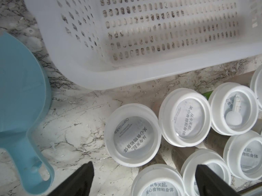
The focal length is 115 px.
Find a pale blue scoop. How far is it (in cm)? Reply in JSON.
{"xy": [10, 89], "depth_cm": 16.8}
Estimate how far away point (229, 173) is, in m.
0.156
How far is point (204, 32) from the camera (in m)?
0.216
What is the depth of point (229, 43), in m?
0.227
